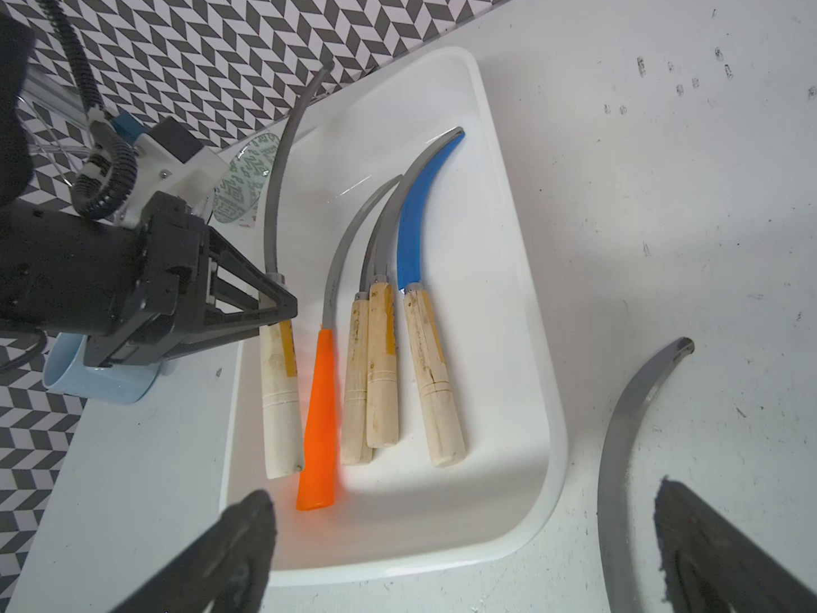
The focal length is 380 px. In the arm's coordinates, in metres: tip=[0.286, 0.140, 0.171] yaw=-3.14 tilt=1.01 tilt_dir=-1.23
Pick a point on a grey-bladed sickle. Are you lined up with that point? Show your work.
Grey-bladed sickle: pixel (613, 520)
Spot straight below the gripper: (533, 500)
Error right in the picture ≈ 0.024 m
Error up in the picture ≈ -0.009 m
Picture right, in the arm's axes = (cos(yaw), sin(yaw)) = (cos(-3.14), sin(-3.14)) = (-1.000, -0.002)
Picture up, in the arm's axes = (-sin(yaw), cos(yaw)) = (0.002, -1.000)
Move = error right * picture right + error up * picture up = 0.024 * (-1.000, -0.002) + (-0.009) * (0.002, -1.000) = (-0.024, 0.009) m
Goal = tip + move = (0.286, 0.140) + (-0.024, 0.009) = (0.262, 0.149) m
Distance to move = sqrt((-0.024)^2 + 0.009^2) = 0.026 m
Lined up (within 0.02 m)? 0.026 >= 0.02, so no
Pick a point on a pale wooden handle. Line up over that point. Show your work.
Pale wooden handle: pixel (444, 438)
Spot straight below the gripper: (533, 500)
Error right in the picture ≈ -0.070 m
Error up in the picture ≈ 0.032 m
Picture right, in the arm's axes = (cos(yaw), sin(yaw)) = (cos(-3.14), sin(-3.14)) = (-1.000, -0.002)
Picture up, in the arm's axes = (-sin(yaw), cos(yaw)) = (0.002, -1.000)
Move = error right * picture right + error up * picture up = -0.070 * (-1.000, -0.002) + 0.032 * (0.002, -1.000) = (0.070, -0.032) m
Goal = tip + move = (0.286, 0.140) + (0.070, -0.032) = (0.356, 0.108) m
Distance to move = sqrt(0.070^2 + (-0.032)^2) = 0.077 m
Lined up already (within 0.02 m)? 0.077 >= 0.02, so no
